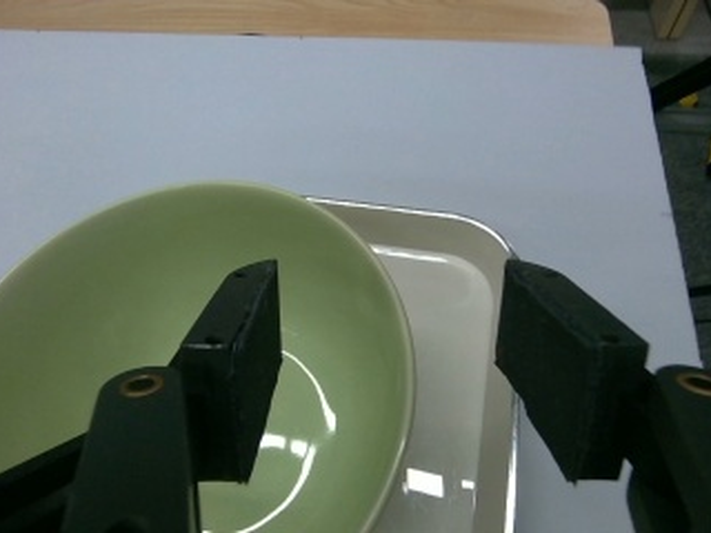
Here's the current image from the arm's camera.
How distant is the spot at pixel (609, 158) from the white tray located at (458, 292)?
10.6 centimeters
How distant is the spot at pixel (118, 276) from the bowl located at (105, 292)?
0.6 centimeters
How distant is the spot at pixel (672, 114) from the spot at pixel (289, 425)?
124.1 centimeters
How distant is the spot at pixel (476, 25) from the spot at pixel (356, 205)?
20.5 centimeters
Checking: how far is the bowl located at (105, 292) from my camera right now?
15.2 centimeters
